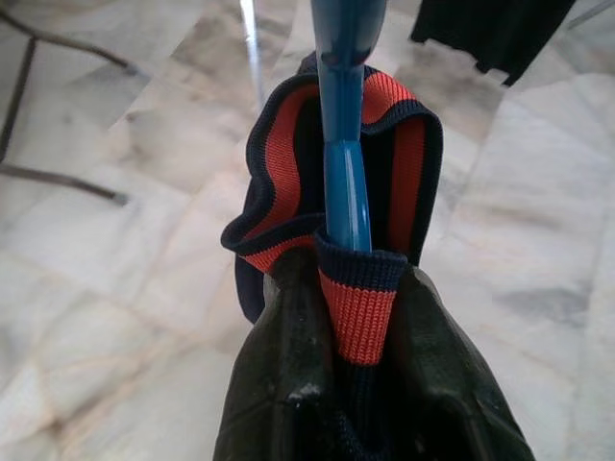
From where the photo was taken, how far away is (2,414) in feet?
2.273

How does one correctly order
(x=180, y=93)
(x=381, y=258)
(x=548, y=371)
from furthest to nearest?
(x=180, y=93) > (x=548, y=371) > (x=381, y=258)

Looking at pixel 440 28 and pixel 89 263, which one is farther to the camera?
pixel 440 28

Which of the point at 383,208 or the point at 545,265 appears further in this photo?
the point at 545,265

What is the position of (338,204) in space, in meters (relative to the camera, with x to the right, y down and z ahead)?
(0.005, -0.005, 0.070)

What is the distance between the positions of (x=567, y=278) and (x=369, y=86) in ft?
3.156

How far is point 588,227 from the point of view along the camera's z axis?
91.3 cm

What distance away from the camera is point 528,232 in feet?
2.945

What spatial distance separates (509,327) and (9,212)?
113.2 cm

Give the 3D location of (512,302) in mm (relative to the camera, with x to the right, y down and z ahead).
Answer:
(433, 145, 830)

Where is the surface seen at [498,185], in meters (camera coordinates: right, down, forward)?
(0.465, -0.120, 0.958)

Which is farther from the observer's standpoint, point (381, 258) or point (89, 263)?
point (89, 263)

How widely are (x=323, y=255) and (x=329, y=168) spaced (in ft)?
0.057

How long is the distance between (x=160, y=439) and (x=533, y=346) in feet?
2.410

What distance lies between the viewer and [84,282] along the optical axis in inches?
32.03

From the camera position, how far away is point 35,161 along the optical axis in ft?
3.061

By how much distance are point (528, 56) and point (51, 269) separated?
1180 mm

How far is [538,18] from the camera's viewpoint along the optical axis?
2.736 ft

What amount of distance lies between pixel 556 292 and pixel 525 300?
3.05 inches

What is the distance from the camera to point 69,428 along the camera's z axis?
0.672 meters

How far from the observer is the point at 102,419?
0.682 metres

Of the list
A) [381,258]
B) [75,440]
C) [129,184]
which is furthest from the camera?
[129,184]

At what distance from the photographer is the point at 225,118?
3.358 ft
